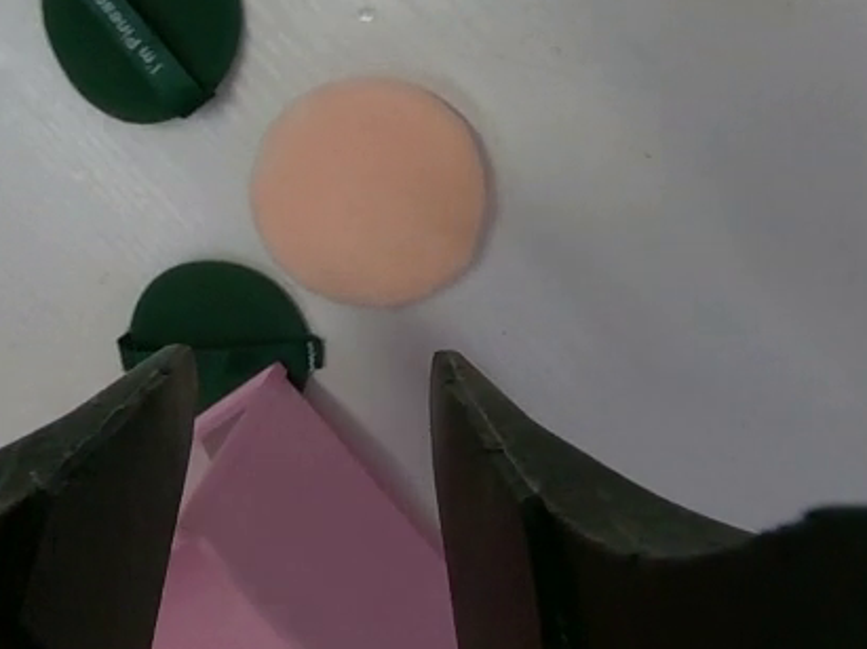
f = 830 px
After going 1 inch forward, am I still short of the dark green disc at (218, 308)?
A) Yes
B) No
A)

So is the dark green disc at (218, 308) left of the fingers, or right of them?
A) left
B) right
A)

